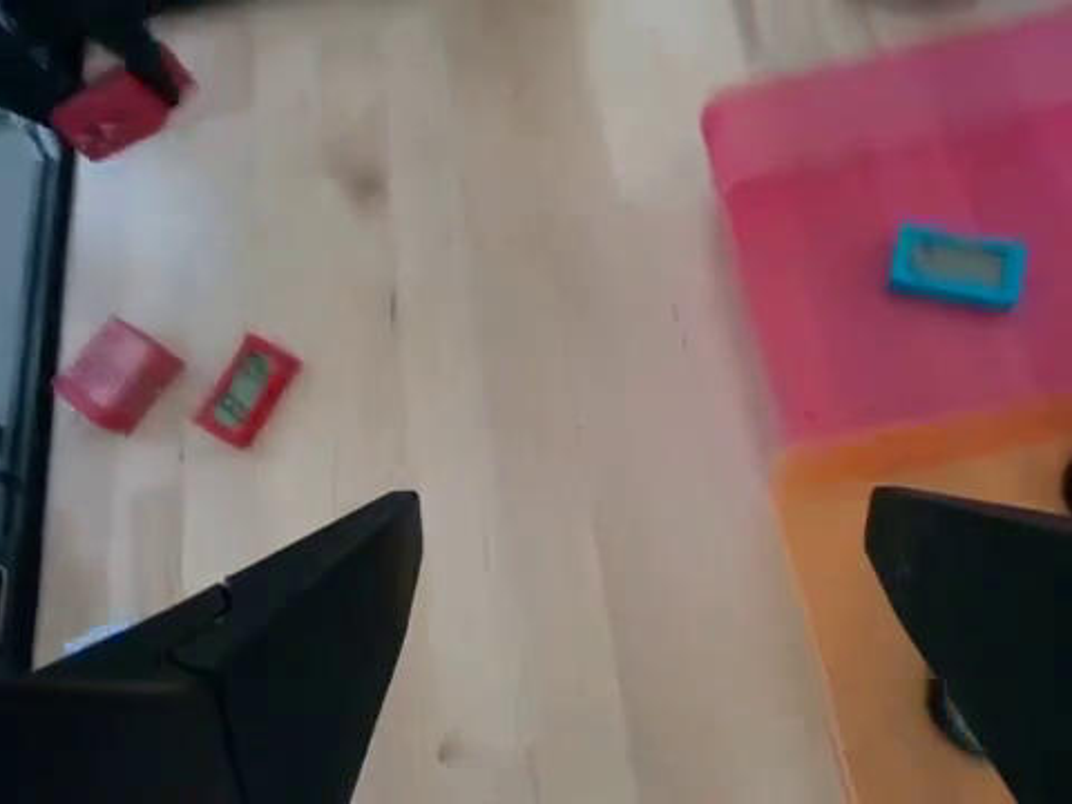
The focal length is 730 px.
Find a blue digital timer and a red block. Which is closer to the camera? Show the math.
Blue digital timer: pixel (959, 269), depth ≈ 37.3 cm
Red block: pixel (126, 367), depth ≈ 42.4 cm
Compare the depths: 37.3 < 42.4
Closer to the camera: blue digital timer
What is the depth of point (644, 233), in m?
0.424
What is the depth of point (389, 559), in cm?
9.4
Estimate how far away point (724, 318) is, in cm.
40.1
